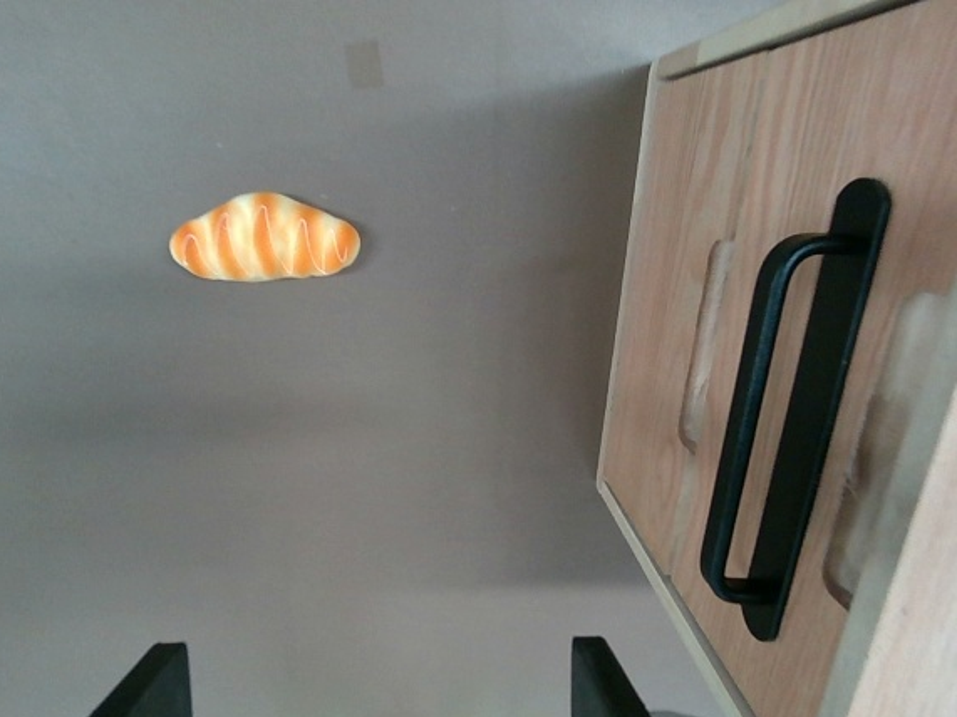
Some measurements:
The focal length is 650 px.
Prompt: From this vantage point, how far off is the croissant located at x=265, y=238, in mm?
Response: About 460 mm.

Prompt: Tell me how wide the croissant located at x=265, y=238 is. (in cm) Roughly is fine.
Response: About 6 cm.

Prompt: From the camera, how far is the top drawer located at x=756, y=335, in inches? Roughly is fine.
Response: About 10 in.

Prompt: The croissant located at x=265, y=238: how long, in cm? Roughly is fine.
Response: About 14 cm.

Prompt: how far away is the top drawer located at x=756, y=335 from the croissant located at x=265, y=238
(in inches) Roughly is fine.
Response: About 13 in.

